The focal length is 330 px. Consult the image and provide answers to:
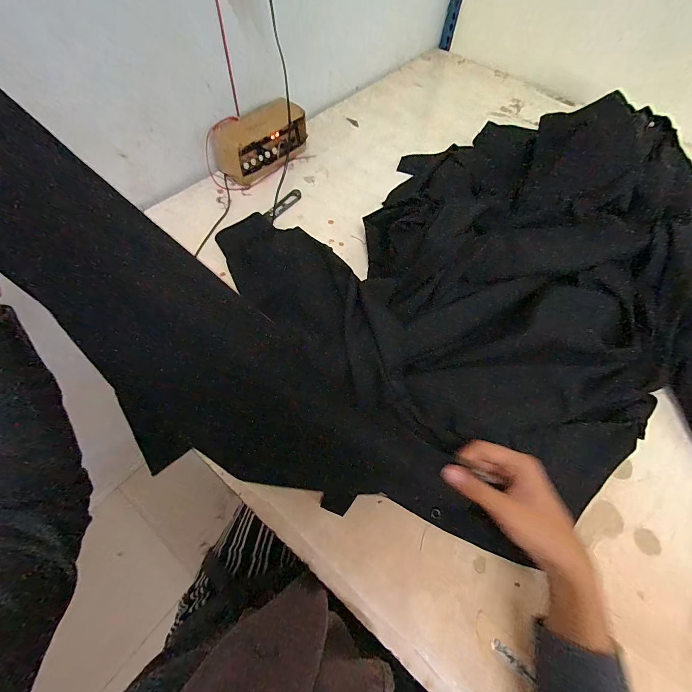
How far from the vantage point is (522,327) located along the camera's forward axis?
1.358ft

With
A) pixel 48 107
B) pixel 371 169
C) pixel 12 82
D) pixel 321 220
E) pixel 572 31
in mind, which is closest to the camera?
pixel 12 82

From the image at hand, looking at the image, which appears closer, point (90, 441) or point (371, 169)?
point (371, 169)

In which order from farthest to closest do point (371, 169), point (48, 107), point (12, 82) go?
point (371, 169), point (48, 107), point (12, 82)

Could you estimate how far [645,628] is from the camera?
34.5cm

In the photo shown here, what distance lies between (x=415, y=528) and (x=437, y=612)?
0.078m

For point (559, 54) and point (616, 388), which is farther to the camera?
point (559, 54)

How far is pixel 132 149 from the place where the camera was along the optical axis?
0.508 meters

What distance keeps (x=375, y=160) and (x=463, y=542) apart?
0.704 metres

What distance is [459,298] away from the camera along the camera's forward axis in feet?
1.408

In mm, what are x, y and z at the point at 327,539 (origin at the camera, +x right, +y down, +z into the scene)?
(-21, 217, 366)

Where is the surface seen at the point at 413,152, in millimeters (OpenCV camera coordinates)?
(146, -417, 702)

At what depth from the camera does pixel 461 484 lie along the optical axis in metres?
0.302

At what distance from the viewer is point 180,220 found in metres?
0.565

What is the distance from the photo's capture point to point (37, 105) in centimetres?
37.1

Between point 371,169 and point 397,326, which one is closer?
point 397,326

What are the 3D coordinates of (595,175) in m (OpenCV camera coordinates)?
(0.389, -0.265, 0.507)

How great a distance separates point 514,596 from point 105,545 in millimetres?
1163

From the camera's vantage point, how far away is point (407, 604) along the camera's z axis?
0.344 meters

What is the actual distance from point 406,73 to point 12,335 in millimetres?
1054

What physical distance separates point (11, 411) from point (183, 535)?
3.512ft

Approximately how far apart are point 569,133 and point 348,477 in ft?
2.177

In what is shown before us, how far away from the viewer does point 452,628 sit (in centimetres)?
33.5
